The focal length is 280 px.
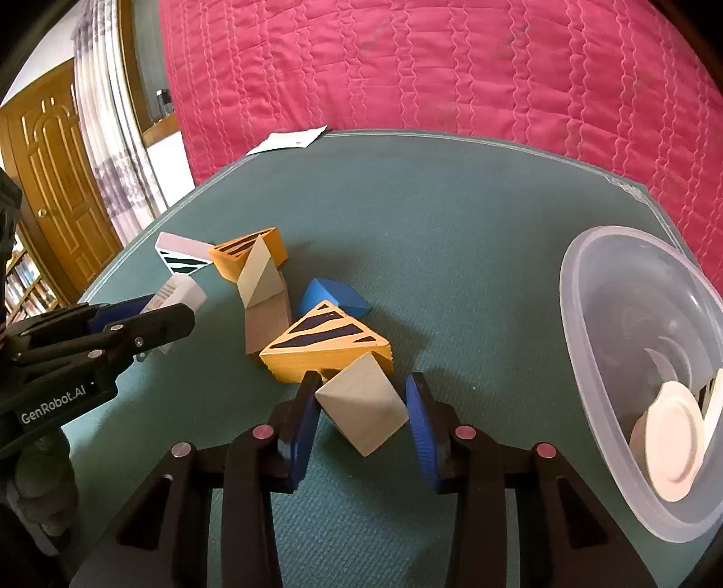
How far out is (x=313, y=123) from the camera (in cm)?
48.7

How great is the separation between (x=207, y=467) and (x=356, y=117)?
56.5 cm

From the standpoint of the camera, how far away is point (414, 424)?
97 millimetres

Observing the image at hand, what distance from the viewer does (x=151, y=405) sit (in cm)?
13.4

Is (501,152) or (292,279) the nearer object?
(292,279)

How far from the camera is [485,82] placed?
31.3cm

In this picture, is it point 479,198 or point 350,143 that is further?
point 350,143

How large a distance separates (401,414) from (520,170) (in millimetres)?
334

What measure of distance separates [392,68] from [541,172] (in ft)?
1.02

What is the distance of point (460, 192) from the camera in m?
0.25

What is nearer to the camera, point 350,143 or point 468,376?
point 468,376

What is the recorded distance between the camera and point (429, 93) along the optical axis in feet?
1.21

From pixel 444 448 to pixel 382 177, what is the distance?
0.29 meters

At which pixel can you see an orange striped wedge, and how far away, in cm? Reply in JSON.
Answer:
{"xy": [326, 346], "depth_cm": 11.7}

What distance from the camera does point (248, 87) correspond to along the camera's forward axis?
1.514 ft

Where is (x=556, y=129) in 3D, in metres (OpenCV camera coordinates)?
(0.323, -0.293, 0.308)

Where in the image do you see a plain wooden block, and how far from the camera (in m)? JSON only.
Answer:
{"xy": [361, 409], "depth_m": 0.110}

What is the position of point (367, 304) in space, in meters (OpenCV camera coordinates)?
(0.003, -0.001, 0.167)

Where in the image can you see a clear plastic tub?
[601,289]

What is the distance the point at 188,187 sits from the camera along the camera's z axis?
1.31 m
